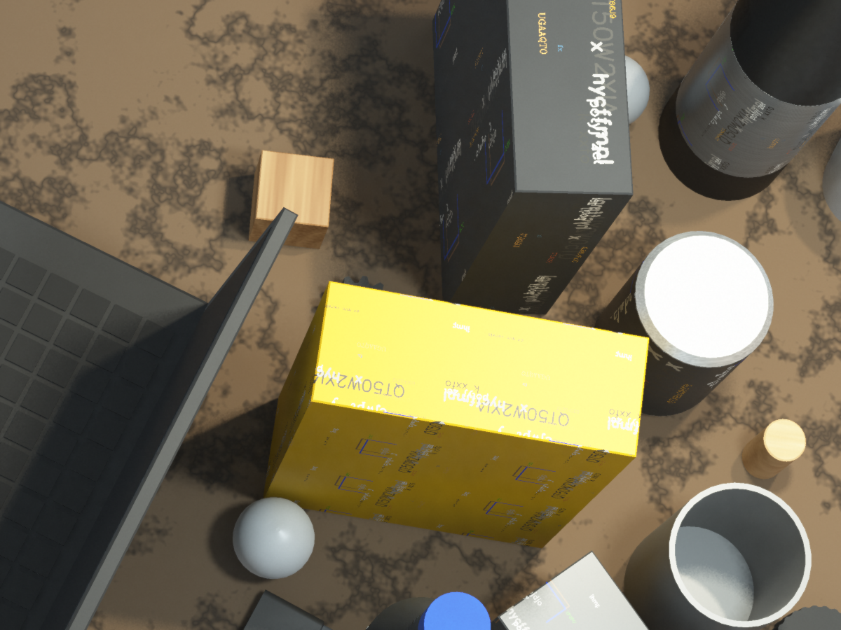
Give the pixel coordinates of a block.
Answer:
(294, 192)

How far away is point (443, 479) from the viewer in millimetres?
1301

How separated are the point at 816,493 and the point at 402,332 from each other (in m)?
0.341

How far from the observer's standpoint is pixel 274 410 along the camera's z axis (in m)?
1.412

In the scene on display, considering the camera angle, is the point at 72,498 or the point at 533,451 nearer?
the point at 533,451

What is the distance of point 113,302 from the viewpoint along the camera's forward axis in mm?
1402

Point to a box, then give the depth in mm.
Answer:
(453, 416), 1204 mm

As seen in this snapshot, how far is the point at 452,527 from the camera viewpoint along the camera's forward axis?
139.4 cm

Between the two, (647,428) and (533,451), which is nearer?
(533,451)

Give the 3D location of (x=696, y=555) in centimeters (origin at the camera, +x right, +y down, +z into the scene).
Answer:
(15.0, 13.1, 142.3)

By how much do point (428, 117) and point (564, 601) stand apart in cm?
30.5

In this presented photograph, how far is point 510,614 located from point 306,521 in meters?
0.121

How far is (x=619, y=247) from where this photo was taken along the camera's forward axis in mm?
1472

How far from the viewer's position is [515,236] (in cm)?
131.7

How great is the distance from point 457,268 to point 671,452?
0.529 feet

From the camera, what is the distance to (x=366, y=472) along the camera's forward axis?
1306 millimetres

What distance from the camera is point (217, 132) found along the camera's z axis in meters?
1.452

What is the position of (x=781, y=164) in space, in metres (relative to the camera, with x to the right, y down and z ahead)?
(0.200, -0.083, 1.446)

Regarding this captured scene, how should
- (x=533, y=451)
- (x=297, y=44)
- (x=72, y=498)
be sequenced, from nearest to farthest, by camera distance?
(x=533, y=451), (x=72, y=498), (x=297, y=44)
